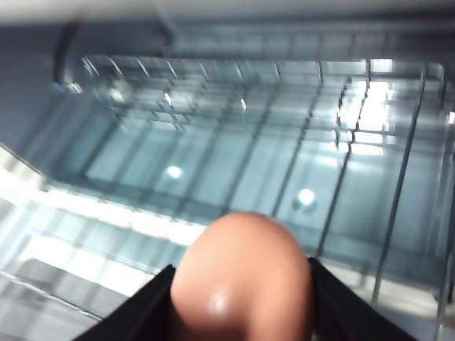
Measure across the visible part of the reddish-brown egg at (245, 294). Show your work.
True size ≈ 3.7 cm
Edge pixels: (170, 294), (310, 294)
Apparent size = 310 - 170 = 140 px
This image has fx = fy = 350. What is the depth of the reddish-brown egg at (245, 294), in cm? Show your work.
Depth = focal length × true size / apparent size = 350 × 3.7 / 140 = 9.2 cm
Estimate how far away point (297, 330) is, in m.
0.089
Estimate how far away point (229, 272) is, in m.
0.091
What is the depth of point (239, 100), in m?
0.294
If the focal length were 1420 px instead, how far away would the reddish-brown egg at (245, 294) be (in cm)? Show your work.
Depth = focal length × true size / apparent size = 1420 × 3.7 / 140 = 37.5 cm
